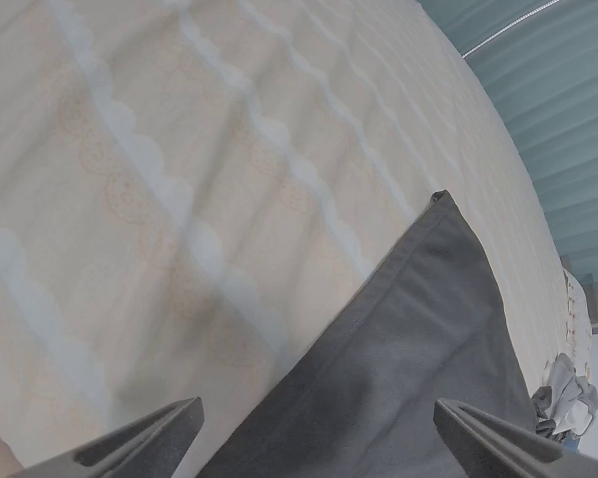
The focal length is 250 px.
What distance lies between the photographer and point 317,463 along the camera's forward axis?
0.100 m

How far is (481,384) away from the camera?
19.4 cm

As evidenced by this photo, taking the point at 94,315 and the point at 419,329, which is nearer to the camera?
the point at 94,315

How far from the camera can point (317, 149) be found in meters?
0.167

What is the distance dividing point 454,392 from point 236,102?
0.281 meters

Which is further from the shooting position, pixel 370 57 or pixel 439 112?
pixel 439 112

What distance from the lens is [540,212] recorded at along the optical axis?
76.5 cm

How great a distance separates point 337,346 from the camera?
0.127m

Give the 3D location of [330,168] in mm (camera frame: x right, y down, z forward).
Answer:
(21, -48, 168)

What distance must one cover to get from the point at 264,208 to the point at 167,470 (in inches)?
4.80

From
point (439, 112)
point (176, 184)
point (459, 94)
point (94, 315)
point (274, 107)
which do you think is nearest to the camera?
point (94, 315)

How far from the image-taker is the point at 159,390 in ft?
0.273

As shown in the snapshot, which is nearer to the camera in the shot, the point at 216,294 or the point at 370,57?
the point at 216,294

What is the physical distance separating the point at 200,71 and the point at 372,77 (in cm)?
18.6

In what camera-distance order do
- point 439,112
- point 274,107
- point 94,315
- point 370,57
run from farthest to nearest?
point 439,112
point 370,57
point 274,107
point 94,315

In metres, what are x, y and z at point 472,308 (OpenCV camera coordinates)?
(0.177, 0.065, 0.212)

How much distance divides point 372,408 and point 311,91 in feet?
0.747

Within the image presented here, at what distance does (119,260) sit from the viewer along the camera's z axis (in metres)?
0.093

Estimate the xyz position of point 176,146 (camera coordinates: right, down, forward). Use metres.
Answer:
(-0.062, -0.049, 0.121)

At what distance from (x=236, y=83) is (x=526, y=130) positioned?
5.121ft

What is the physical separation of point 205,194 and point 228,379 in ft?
0.287

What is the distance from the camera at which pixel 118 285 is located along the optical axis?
90mm

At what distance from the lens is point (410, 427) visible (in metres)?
0.136
